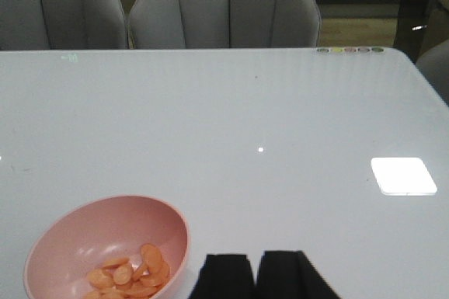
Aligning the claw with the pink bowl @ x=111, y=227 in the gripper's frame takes 13.5 cm left and 10.4 cm down.
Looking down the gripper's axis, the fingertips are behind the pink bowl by 23.1 cm.
